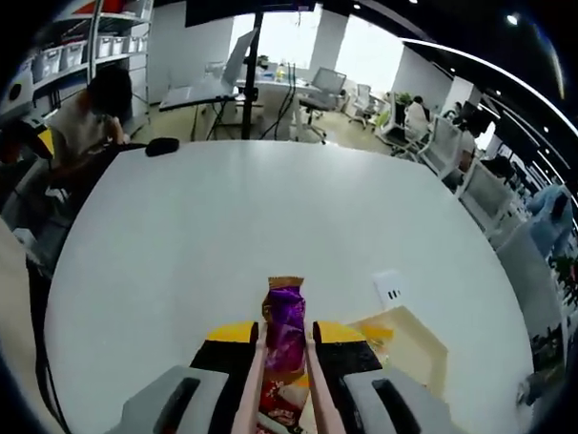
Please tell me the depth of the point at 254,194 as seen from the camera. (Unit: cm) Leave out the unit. 38.1
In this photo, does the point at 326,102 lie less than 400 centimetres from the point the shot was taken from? yes
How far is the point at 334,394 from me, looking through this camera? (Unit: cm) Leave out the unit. 4.5
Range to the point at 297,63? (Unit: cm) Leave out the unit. 334.4
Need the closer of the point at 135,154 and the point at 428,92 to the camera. point at 135,154
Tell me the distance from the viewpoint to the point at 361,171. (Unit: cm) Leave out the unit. 53.6
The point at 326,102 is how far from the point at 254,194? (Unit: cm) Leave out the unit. 233.5
